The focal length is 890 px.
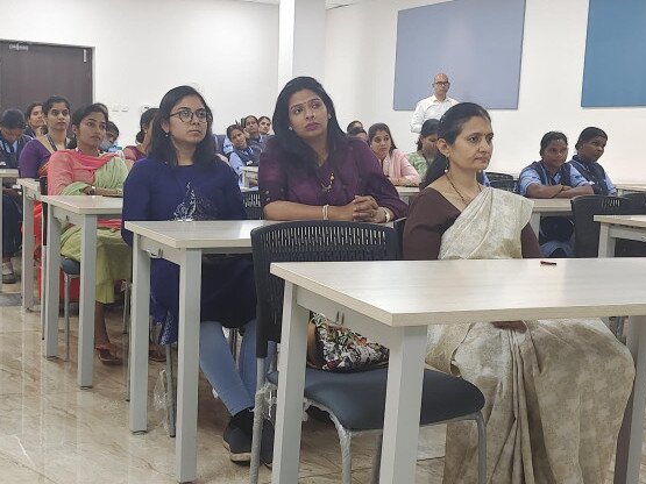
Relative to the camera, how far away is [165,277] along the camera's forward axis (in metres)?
3.13

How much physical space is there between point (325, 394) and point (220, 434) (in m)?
1.13

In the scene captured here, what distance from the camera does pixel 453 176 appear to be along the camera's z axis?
9.17 feet

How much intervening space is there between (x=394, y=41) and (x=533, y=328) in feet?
31.7

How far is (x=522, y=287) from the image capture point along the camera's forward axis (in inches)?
79.9

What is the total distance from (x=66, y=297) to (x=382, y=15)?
8.67 metres

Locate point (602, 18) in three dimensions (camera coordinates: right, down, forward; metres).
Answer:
(2.66, -2.13, 8.54)

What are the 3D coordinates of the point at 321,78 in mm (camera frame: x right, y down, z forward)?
(-14, -1833, 9957)

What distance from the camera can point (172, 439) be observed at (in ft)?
9.99

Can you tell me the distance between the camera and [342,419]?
1.98 m

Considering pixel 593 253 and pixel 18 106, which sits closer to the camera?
pixel 593 253

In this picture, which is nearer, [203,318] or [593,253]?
[203,318]

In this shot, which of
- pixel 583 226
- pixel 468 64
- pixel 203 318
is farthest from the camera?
pixel 468 64

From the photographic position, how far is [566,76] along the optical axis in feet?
29.5

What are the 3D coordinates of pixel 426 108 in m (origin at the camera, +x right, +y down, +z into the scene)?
(1.17, -1.51, 10.07)

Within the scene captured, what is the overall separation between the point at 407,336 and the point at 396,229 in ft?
3.59

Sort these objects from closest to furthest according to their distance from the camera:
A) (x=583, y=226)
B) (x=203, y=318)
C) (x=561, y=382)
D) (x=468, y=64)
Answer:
(x=561, y=382), (x=203, y=318), (x=583, y=226), (x=468, y=64)

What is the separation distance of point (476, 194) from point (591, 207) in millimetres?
1613

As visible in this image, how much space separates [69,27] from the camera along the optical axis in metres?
11.6

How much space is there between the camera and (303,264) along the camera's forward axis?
2195mm

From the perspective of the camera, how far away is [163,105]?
3.29m

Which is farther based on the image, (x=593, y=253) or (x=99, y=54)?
(x=99, y=54)

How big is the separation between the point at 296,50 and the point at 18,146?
410cm
